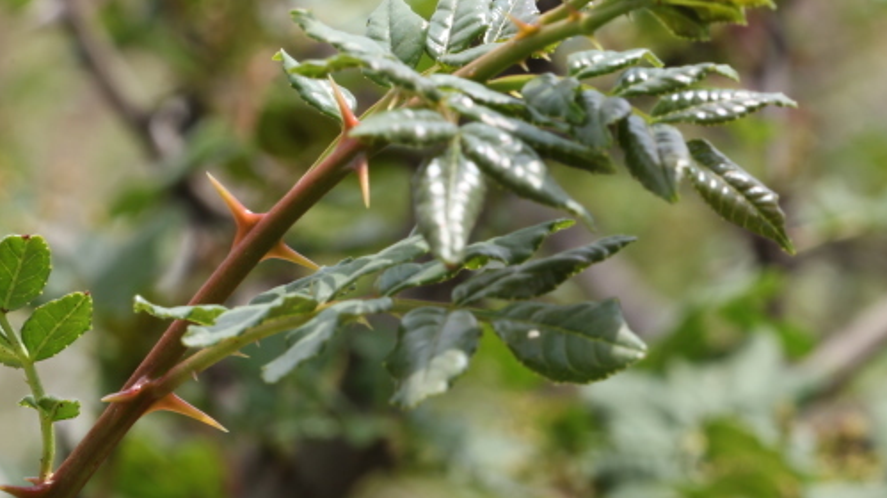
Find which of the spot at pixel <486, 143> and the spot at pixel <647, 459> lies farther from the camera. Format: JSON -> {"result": "spot at pixel <647, 459>"}
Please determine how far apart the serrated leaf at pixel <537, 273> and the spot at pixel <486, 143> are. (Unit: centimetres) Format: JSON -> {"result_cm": 3.2}
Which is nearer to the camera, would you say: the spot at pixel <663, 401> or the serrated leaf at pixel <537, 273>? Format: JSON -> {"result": "serrated leaf at pixel <537, 273>"}
